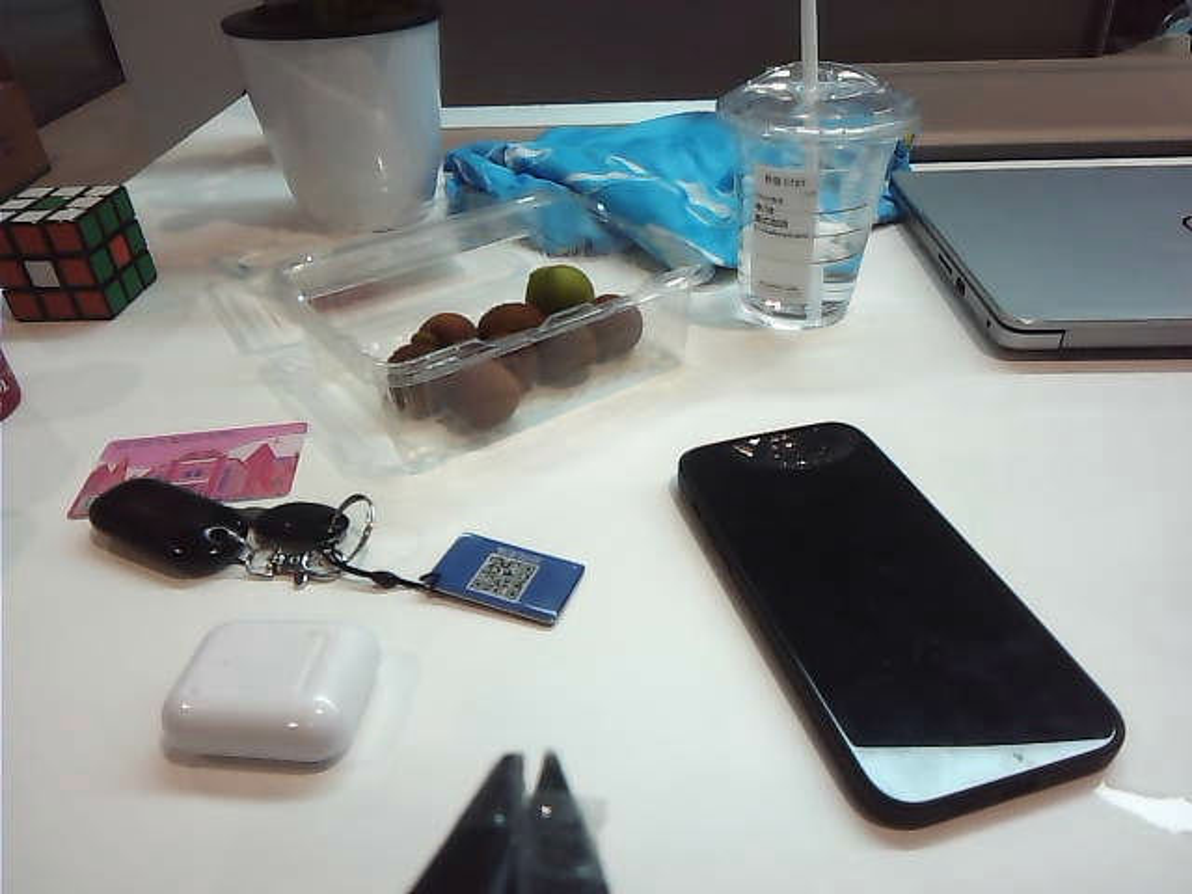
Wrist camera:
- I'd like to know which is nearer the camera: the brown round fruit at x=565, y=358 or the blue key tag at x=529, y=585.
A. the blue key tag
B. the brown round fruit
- A
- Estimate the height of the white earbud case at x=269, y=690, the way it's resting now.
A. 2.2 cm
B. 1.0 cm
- A
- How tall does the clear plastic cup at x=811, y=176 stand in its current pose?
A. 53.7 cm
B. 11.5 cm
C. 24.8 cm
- B
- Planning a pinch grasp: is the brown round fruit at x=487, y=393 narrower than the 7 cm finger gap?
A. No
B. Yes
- B
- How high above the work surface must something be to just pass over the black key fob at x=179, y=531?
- 1.7 cm
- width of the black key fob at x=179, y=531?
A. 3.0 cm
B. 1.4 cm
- A
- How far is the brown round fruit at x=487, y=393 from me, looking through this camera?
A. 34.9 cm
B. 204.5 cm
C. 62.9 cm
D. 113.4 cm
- A
